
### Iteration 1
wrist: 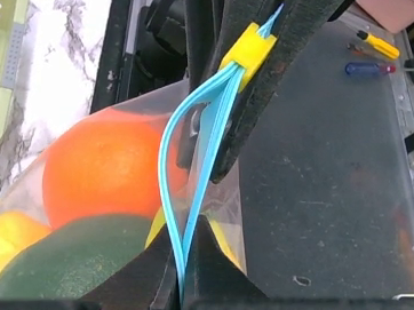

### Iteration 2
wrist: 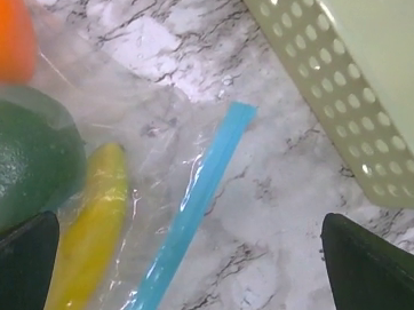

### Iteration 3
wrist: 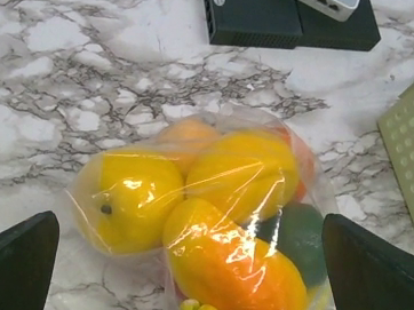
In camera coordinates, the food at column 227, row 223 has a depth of 28.4 cm.
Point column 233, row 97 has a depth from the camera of 46.6 cm.
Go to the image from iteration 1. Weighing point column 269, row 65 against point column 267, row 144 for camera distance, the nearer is point column 269, row 65.
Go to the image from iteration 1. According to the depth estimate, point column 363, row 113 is 77.3 cm from the camera.
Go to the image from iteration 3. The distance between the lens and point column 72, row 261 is 36.5 cm.
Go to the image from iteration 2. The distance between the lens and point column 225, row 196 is 28.4 cm.
